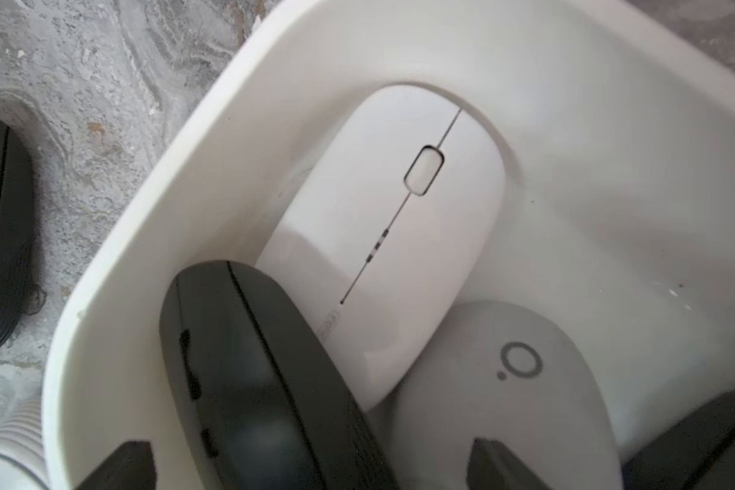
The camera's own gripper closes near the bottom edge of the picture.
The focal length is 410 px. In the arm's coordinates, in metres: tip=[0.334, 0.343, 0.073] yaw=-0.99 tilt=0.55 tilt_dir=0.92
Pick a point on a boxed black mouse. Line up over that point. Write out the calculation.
Boxed black mouse: at (278, 426)
Going straight down, the gripper lands at: (317, 462)
Gap right in the image: about -0.007 m
Gap up in the image: about 0.009 m
Image right, in the arm's axes = (cos(yaw), sin(yaw)) = (cos(-0.99), sin(-0.99)) = (0.549, -0.836)
Image up, in the arm's axes = (-sin(yaw), cos(yaw)) = (0.836, 0.549)
Move = gap right * image right + gap up * image up = -0.007 * (0.549, -0.836) + 0.009 * (0.836, 0.549) = (0.004, 0.011) m
Goal = tip + move = (0.334, 0.343) + (0.004, 0.011) = (0.338, 0.354) m
Distance to move = sqrt(0.004^2 + 0.011^2) = 0.012 m
Lined up to begin with (within 0.02 m)? 0.012 < 0.02, so yes
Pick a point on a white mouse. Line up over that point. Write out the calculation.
White mouse: at (399, 223)
Going straight down, the gripper lands at: (317, 462)
Gap right in the image: about 0.020 m
Gap up in the image: about 0.054 m
Image right, in the arm's axes = (cos(yaw), sin(yaw)) = (cos(-0.99), sin(-0.99)) = (0.549, -0.836)
Image up, in the arm's axes = (-sin(yaw), cos(yaw)) = (0.836, 0.549)
Move = gap right * image right + gap up * image up = 0.020 * (0.549, -0.836) + 0.054 * (0.836, 0.549) = (0.056, 0.013) m
Goal = tip + move = (0.334, 0.343) + (0.056, 0.013) = (0.390, 0.356) m
Distance to move = sqrt(0.056^2 + 0.013^2) = 0.057 m
Lined up to begin with (within 0.02 m)? 0.057 >= 0.02, so no
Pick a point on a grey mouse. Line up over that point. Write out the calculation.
Grey mouse: at (512, 376)
Going straight down, the gripper lands at: (317, 462)
Gap right in the image: about 0.051 m
Gap up in the image: about 0.013 m
Image right, in the arm's axes = (cos(yaw), sin(yaw)) = (cos(-0.99), sin(-0.99)) = (0.549, -0.836)
Image up, in the arm's axes = (-sin(yaw), cos(yaw)) = (0.836, 0.549)
Move = gap right * image right + gap up * image up = 0.051 * (0.549, -0.836) + 0.013 * (0.836, 0.549) = (0.039, -0.035) m
Goal = tip + move = (0.334, 0.343) + (0.039, -0.035) = (0.373, 0.308) m
Distance to move = sqrt(0.039^2 + (-0.035)^2) = 0.052 m
Lined up to begin with (within 0.02 m)? 0.052 >= 0.02, so no
